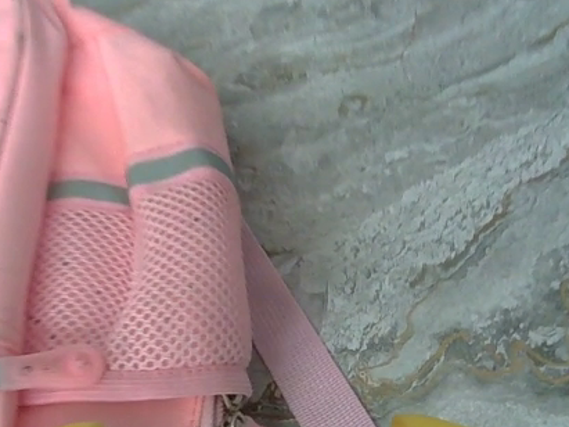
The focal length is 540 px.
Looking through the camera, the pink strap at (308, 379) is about 221 mm away.
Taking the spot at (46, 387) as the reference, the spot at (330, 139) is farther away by 111 mm.
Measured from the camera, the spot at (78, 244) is 188 mm away.
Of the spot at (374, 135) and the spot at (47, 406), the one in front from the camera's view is the spot at (47, 406).
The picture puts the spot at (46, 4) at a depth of 243 mm.
